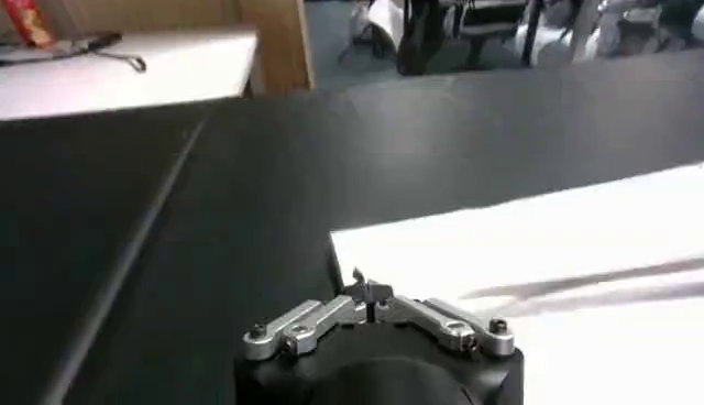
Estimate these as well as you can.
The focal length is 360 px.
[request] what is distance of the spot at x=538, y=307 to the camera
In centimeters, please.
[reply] Somewhere near 22.6 cm.
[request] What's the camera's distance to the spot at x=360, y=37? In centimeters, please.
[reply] I'd say 373.5 cm.
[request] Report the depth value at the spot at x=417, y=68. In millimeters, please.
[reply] Close to 1654 mm.
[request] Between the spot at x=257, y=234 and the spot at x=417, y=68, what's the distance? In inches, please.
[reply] That's roughly 60.0 in.
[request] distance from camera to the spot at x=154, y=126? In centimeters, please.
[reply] Maybe 52.5 cm.
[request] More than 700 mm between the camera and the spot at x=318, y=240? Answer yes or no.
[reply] no
